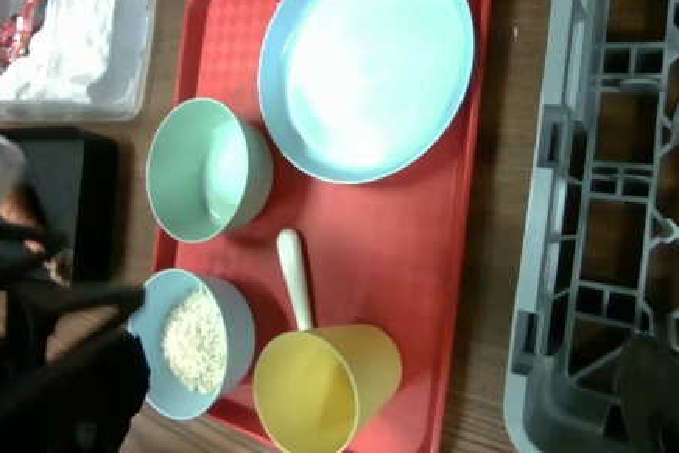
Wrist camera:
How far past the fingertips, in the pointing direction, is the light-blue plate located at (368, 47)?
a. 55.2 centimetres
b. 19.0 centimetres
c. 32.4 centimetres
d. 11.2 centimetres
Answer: c
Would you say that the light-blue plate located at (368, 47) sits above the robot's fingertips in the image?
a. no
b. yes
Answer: b
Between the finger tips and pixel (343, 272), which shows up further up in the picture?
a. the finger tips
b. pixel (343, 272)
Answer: b
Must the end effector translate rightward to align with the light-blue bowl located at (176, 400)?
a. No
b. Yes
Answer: a
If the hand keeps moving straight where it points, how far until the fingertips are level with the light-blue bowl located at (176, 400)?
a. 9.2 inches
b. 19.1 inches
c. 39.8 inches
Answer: a
